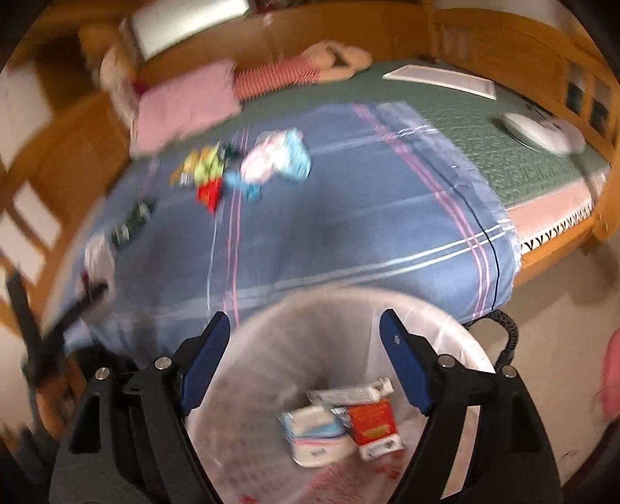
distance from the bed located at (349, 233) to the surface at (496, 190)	28.1 centimeters
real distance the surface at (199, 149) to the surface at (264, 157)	40.6 centimeters
